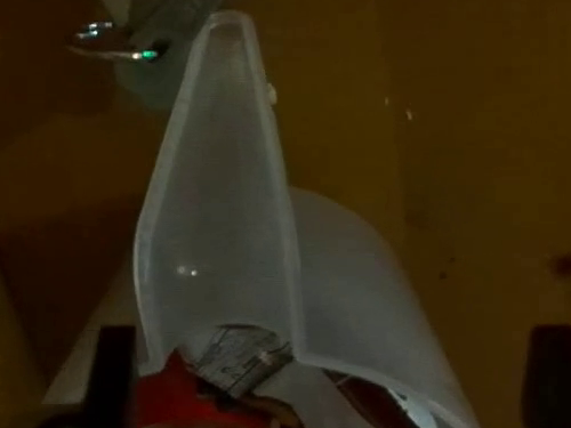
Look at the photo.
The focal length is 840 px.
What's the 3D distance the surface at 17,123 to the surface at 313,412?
Approximately 13.5 centimeters

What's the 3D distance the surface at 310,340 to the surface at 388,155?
Approximately 11.9 centimeters

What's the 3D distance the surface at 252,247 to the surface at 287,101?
Approximately 10.4 centimeters

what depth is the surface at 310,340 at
Approximately 17.8 centimeters

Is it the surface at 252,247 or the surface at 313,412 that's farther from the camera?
The surface at 313,412

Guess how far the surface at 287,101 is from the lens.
Approximately 27.4 centimeters

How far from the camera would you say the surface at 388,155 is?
Approximately 28.4 centimeters

